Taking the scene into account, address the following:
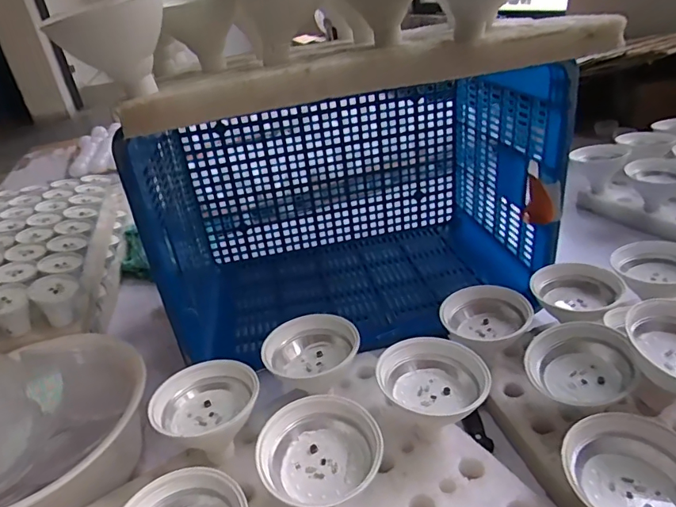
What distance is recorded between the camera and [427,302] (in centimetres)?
82.6

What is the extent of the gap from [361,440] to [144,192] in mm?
400

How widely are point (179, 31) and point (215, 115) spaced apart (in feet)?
0.496

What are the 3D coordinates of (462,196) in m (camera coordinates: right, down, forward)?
(0.260, -0.119, 0.993)

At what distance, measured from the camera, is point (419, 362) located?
21.19 inches

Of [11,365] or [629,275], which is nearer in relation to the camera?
[11,365]

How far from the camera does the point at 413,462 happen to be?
19.74 inches

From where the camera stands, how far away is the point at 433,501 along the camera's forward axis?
1.512 ft

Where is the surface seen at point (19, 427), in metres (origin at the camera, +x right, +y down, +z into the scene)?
(-0.332, 0.181, 0.477)

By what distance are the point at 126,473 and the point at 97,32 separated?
1.715ft

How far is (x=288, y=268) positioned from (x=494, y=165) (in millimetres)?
447

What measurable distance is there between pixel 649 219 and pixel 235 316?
32.64 inches

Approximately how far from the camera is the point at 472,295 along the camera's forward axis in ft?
2.167

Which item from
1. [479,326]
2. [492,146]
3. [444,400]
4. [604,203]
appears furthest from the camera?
[604,203]

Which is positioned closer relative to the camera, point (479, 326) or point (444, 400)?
point (444, 400)

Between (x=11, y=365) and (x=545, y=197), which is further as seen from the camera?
(x=545, y=197)

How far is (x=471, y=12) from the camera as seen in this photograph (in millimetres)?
483

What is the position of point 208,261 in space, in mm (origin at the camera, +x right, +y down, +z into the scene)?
(-273, 16, 974)

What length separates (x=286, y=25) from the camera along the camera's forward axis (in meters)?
0.516

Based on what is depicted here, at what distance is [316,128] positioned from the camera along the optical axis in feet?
3.017

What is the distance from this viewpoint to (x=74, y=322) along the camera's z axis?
70.3cm

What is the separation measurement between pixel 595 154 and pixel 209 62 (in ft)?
2.781

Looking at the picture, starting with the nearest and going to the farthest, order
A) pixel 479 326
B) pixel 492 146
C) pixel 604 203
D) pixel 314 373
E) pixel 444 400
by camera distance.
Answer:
pixel 444 400
pixel 314 373
pixel 479 326
pixel 492 146
pixel 604 203
